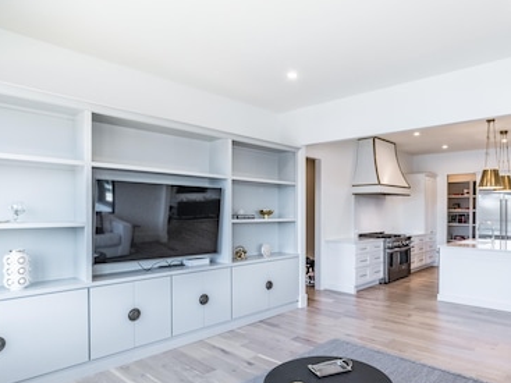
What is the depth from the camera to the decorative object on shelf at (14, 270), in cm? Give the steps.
Edge pixels: (16, 249), (16, 290)
Actual span parallel to the image plane ~ 30.7 cm
Span in pixels = 290 - 249 = 41 px
Focal length ~ 370 px
Distance = focal length * actual span / span in pixels = 370 * 30.7 / 41 = 277.0 cm
